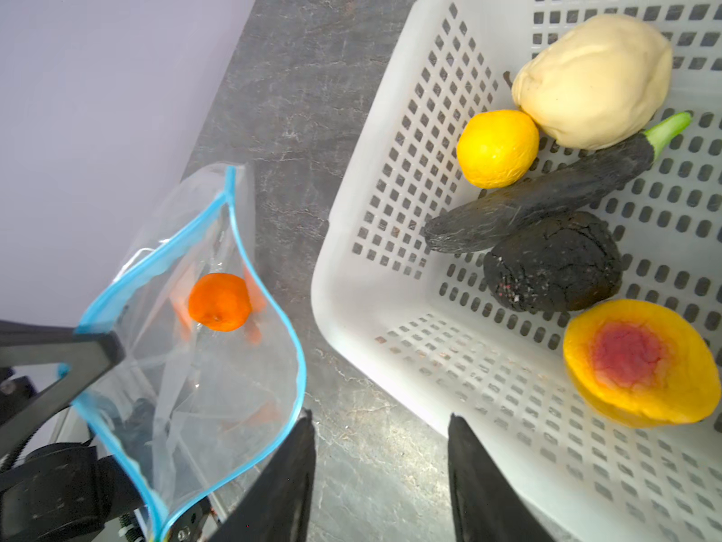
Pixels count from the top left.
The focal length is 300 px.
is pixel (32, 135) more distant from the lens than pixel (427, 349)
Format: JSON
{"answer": true}
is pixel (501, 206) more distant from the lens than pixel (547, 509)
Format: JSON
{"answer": true}
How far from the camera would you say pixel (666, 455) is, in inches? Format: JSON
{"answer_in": 6.1}
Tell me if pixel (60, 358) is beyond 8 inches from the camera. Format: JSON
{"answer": false}
